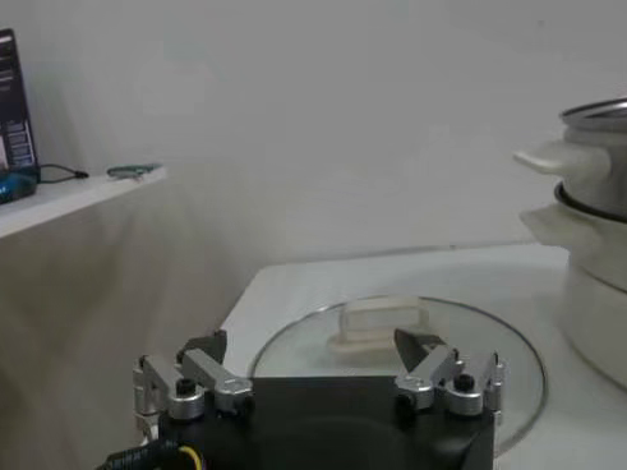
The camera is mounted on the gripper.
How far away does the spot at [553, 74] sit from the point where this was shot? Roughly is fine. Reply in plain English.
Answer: It's roughly 62 centimetres from the lens.
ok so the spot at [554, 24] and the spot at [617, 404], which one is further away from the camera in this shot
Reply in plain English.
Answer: The spot at [554, 24], I'd say.
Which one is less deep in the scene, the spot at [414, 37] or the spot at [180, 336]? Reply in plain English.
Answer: Looks like the spot at [414, 37].
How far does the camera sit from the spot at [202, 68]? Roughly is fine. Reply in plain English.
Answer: 69 centimetres from the camera.
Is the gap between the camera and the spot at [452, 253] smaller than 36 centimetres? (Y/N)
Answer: N
